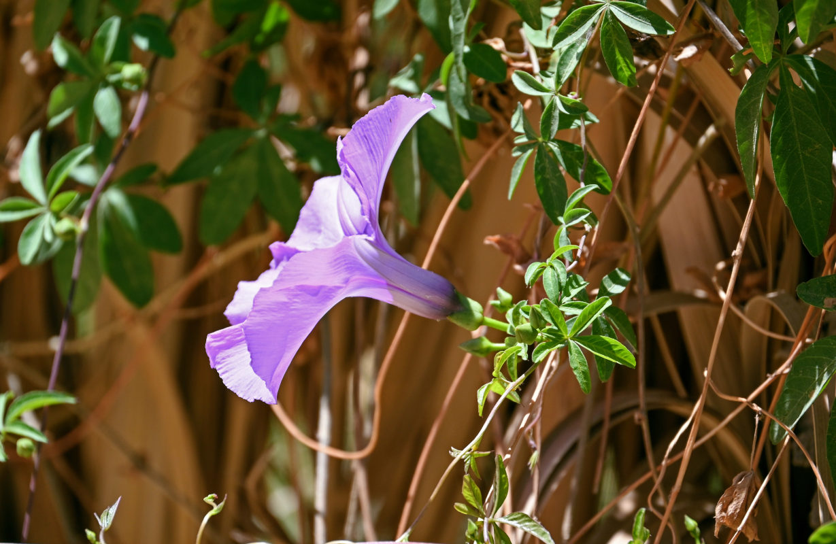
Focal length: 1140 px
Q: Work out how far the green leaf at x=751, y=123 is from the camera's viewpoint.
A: 0.269 meters
